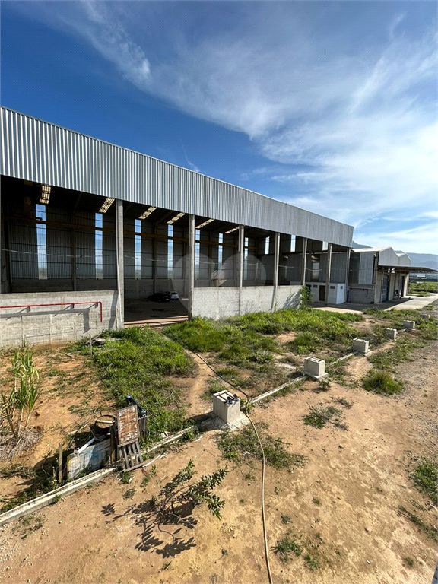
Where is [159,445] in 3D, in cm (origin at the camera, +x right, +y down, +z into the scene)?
(-110, 283, 450)

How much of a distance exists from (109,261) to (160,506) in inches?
826

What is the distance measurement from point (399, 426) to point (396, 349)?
23.2ft

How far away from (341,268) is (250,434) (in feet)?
90.7

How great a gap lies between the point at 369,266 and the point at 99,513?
30808 millimetres

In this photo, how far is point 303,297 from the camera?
878 inches

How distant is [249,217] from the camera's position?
17578mm

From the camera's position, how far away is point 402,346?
1179 centimetres

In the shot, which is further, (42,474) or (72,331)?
(72,331)

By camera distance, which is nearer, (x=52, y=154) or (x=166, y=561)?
(x=166, y=561)

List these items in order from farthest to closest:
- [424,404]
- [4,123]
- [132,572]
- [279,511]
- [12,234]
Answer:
1. [12,234]
2. [4,123]
3. [424,404]
4. [279,511]
5. [132,572]

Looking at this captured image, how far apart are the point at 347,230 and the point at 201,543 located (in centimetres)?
2985

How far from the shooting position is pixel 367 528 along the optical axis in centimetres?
319

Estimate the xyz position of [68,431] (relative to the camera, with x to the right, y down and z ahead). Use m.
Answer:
(-3.01, 2.78, 4.87)

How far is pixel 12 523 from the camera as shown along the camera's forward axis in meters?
3.11

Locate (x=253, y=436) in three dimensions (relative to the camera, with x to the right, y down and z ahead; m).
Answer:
(0.69, 2.88, 4.89)

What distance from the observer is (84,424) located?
5.06 meters

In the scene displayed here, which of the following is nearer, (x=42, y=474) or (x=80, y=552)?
(x=80, y=552)

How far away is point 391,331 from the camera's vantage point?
44.1ft

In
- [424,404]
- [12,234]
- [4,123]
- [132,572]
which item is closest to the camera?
[132,572]

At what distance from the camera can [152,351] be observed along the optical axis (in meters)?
9.38

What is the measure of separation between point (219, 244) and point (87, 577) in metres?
24.5

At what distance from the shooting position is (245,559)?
9.12ft
